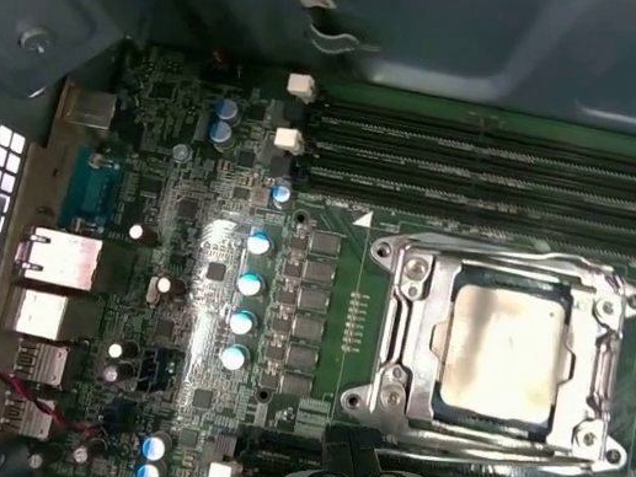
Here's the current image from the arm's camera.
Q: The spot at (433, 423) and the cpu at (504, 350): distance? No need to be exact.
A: 4 centimetres
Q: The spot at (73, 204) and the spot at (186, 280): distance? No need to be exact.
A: 5 centimetres
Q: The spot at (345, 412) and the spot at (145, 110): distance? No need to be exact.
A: 14 centimetres
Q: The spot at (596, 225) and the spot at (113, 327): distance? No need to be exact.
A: 18 centimetres
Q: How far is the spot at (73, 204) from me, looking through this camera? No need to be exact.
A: 18 centimetres
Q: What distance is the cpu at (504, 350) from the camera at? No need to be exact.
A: 17 centimetres
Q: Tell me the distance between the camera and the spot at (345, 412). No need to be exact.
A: 17 centimetres
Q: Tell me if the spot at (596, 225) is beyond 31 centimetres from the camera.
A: no
